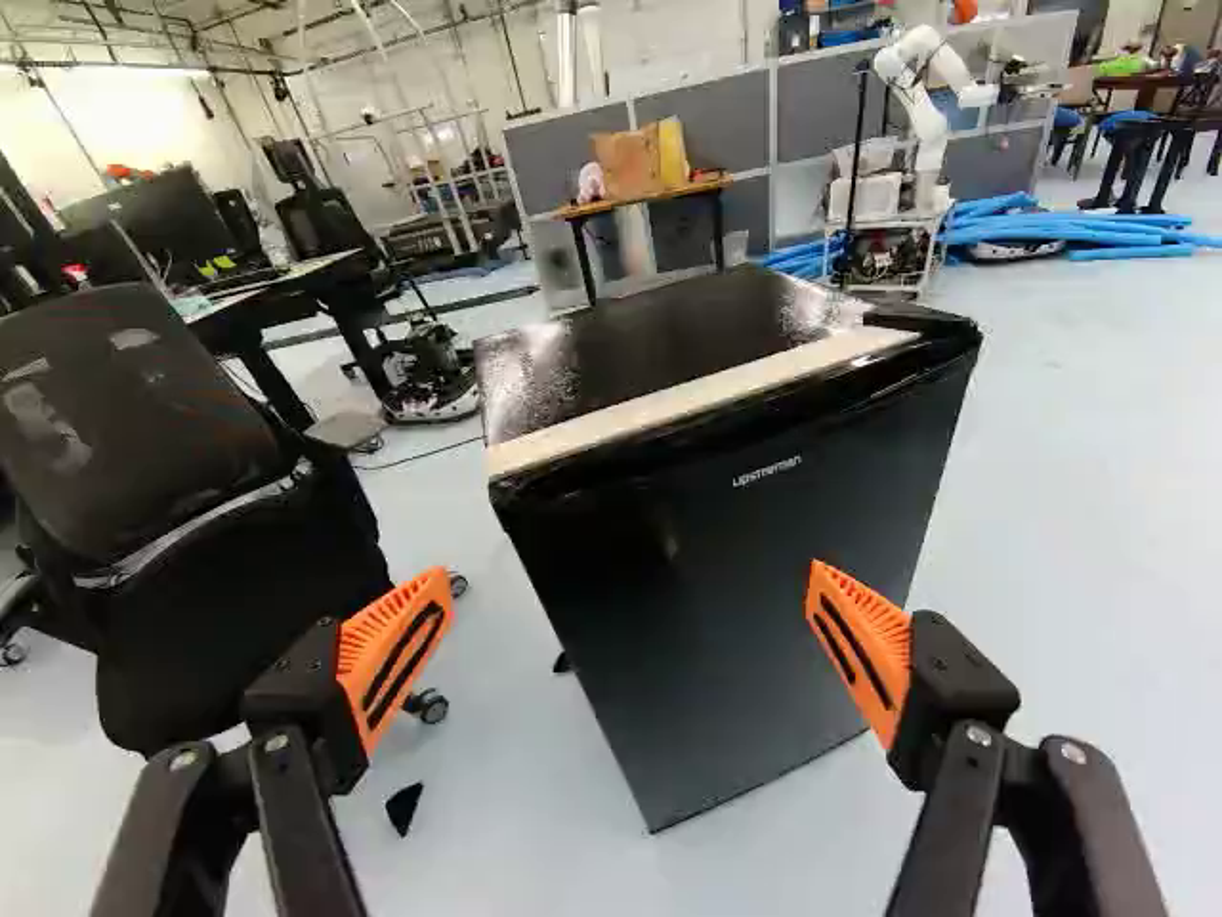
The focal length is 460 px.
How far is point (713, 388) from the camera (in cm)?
41.8
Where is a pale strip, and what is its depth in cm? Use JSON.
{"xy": [697, 405], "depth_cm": 39.8}
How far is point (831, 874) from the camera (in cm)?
73.2
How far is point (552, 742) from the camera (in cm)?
99.0
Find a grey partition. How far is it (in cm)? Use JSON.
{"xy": [827, 119], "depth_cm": 270.3}
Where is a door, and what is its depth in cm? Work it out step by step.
Location: (766, 595)
Endpoints: (571, 661), (935, 497)
Size in pixels = √((935 - 571)² + (661 - 497)²) = 399 px
Real size ≈ 45.0 cm
Distance = focal length · real size / size in pixels = 460 · 45.0 / 399 = 51.9 cm
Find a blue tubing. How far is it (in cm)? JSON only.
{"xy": [1072, 230], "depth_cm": 255.4}
